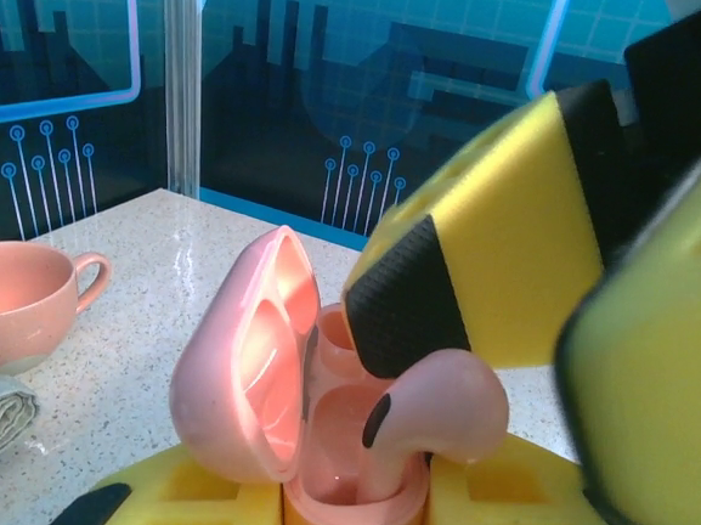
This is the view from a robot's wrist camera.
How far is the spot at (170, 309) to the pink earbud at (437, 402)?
The Euclidean distance from the spot at (170, 309) to the pink earbud at (437, 402) measures 47.9 cm.
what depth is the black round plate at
I can't see the black round plate here.
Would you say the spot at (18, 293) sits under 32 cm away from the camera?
No
